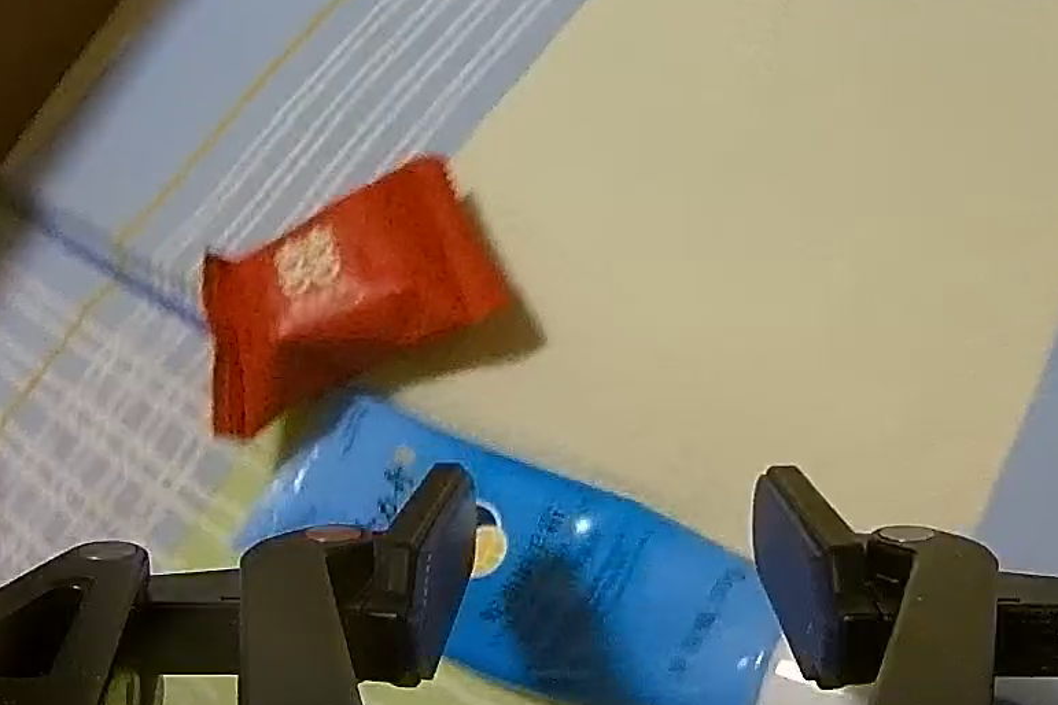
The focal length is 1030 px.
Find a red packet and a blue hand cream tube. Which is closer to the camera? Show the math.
Red packet: at (389, 269), depth ~ 21.1 cm
Blue hand cream tube: at (594, 604), depth ~ 16.5 cm
Depths: 16.5 < 21.1
Answer: blue hand cream tube
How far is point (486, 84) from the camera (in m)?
0.266
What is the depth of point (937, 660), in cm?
7.3
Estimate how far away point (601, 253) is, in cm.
22.8
